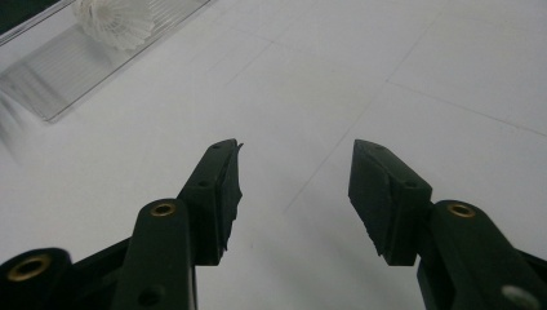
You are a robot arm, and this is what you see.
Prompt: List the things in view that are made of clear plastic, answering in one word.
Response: Tray

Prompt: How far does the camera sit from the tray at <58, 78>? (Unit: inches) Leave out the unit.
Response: 12.4

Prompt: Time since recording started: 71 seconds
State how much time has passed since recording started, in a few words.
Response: 71 seconds

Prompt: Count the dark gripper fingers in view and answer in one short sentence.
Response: There are two gripper fingers.

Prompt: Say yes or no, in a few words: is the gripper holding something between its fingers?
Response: No, it's empty.

